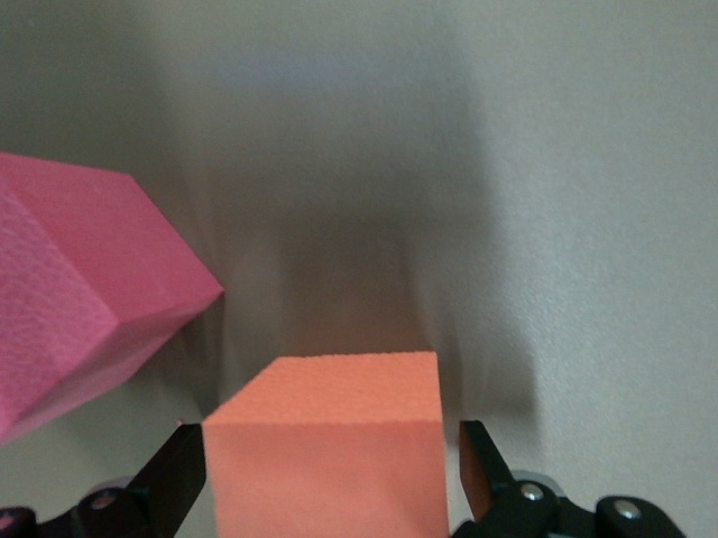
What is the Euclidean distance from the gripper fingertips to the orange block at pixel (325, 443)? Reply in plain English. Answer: The distance from the fingertips to the orange block at pixel (325, 443) is 0.066 metres.
